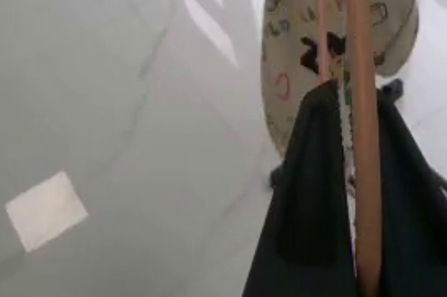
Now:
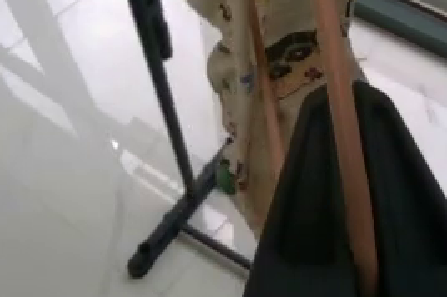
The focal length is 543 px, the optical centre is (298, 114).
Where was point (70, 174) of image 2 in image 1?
[237, 88]
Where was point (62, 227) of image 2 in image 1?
[222, 131]
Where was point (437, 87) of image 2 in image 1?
out of view
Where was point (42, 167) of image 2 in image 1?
[215, 77]
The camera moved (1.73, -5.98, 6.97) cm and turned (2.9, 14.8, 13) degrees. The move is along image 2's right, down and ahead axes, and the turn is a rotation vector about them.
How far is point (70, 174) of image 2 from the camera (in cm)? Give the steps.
Same point in image 1: (237, 88)
Lens distortion: small
With the camera's turn undone = (237, 88) rotated by (-2.9, -14.8, -13) degrees = (87, 147)
Shift in y = 147 - 174 = -27 px
Pixels from centre = 147 - 114 = 33 px
Depth = (focal length * move down - pixels from centre * move ahead) / shift = (543 * (-5.98) - 33 * 6.97) / (-27) = (-3247.14 - 230.01) / (-27) = -3477.15 / (-27) = 128.8 cm
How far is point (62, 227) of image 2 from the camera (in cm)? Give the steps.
Same point in image 1: (222, 131)
Lens distortion: small
With the camera's turn undone = (222, 131) rotated by (-2.9, -14.8, -13) degrees = (80, 195)
Shift in y = 195 - 227 = -32 px
Pixels from centre = 195 - 114 = 81 px
Depth = (focal length * move down - pixels from centre * move ahead) / shift = (543 * (-5.98) - 81 * 6.97) / (-32) = (-3247.14 - 564.57) / (-32) = -3811.71 / (-32) = 119.1 cm
